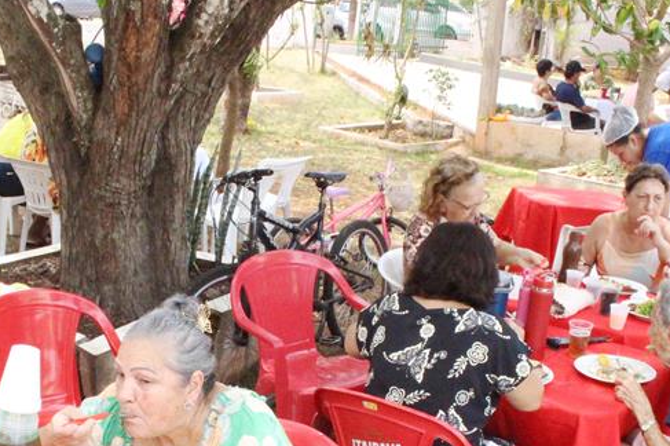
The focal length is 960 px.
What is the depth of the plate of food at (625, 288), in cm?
465.6
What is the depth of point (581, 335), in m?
3.732
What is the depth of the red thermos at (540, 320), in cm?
367.0
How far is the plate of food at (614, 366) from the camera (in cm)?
363.5
